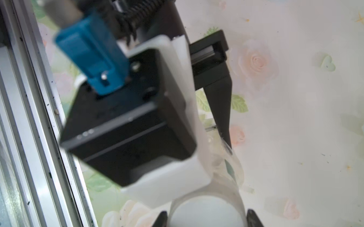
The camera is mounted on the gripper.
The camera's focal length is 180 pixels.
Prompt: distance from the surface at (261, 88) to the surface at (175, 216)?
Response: 33.4 centimetres

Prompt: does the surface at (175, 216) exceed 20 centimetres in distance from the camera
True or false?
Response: false

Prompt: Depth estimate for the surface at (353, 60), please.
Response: 35.7 centimetres

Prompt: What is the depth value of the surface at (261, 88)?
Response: 35.6 centimetres

